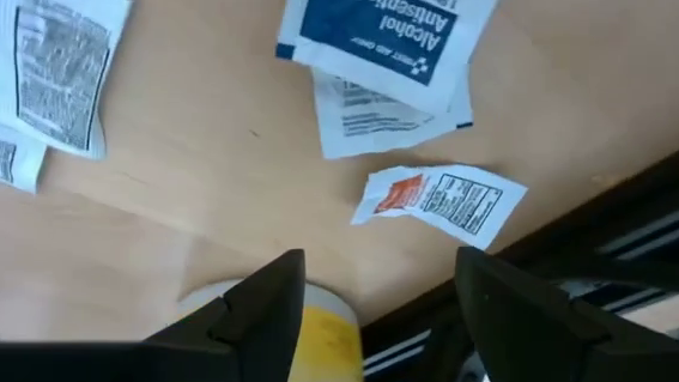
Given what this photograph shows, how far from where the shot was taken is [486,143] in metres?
0.140

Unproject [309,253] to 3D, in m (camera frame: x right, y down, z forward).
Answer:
(-0.014, 0.030, 0.186)

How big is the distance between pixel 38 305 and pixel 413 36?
24.4cm

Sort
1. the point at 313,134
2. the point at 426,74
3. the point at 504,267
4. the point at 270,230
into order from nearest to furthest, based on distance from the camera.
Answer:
1. the point at 504,267
2. the point at 426,74
3. the point at 313,134
4. the point at 270,230

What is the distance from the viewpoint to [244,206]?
15.9 centimetres

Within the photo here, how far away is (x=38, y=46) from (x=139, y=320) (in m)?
0.177

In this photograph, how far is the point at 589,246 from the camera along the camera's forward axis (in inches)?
6.47

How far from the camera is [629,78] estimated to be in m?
0.123

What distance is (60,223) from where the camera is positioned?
16.1 centimetres

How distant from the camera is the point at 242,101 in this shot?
0.397 feet

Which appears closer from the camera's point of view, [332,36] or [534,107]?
[332,36]

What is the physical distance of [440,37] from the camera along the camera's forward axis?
0.337 ft

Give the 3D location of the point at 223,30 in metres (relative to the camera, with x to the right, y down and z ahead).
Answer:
(-0.031, -0.043, 0.104)

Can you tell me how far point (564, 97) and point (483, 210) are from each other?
5.4cm

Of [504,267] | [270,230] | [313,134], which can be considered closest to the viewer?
[504,267]

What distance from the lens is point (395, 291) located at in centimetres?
21.6

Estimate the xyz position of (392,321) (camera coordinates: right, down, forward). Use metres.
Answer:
(0.032, 0.079, 0.232)

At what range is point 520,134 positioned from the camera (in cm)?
13.9

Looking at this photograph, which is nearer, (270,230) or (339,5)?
(339,5)

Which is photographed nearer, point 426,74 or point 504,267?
point 504,267

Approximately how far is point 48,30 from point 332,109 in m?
0.078

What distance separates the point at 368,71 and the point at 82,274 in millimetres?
178

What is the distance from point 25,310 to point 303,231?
0.177 metres
